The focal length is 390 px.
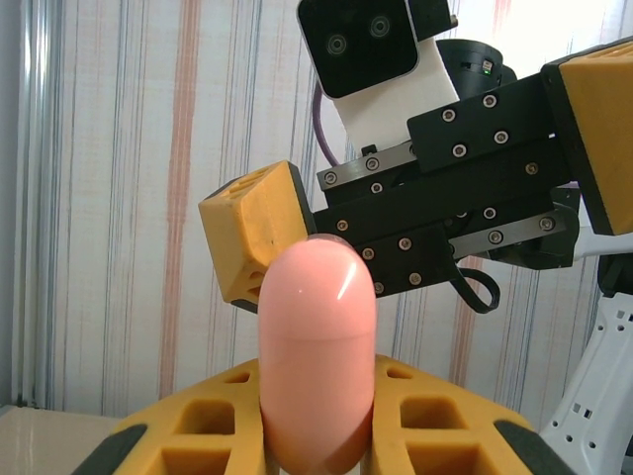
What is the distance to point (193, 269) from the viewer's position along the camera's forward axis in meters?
0.69

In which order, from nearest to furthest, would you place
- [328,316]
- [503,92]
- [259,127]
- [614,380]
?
[328,316] < [503,92] < [614,380] < [259,127]

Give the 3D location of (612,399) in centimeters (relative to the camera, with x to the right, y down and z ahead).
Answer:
(28.1, 15.3, 35.7)

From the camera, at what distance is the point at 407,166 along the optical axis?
17.0cm

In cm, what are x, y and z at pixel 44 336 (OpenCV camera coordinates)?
(-49.3, 18.7, 70.0)

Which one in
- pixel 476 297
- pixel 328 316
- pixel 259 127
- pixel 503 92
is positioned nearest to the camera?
pixel 328 316

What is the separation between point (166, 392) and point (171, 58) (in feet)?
1.96

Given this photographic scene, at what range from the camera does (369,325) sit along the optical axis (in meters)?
0.06

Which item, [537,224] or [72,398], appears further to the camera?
[72,398]

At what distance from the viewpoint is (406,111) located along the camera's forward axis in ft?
0.57

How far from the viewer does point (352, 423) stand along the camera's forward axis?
62 millimetres

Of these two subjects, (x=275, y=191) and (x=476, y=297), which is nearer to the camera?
(x=275, y=191)

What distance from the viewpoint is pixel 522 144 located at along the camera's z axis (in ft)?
0.49

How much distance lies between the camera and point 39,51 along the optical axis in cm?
65.0

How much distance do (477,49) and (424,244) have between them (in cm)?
13.4

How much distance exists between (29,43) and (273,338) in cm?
82.3

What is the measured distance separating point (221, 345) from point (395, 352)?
0.31 m

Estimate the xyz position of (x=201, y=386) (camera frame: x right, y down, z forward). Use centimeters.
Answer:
(-2.1, 2.9, 7.3)

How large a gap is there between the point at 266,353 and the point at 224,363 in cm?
68.9

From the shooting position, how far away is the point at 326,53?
0.16 metres

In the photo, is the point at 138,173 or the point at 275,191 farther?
the point at 138,173

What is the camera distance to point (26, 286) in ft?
2.22

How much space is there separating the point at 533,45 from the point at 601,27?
0.380ft
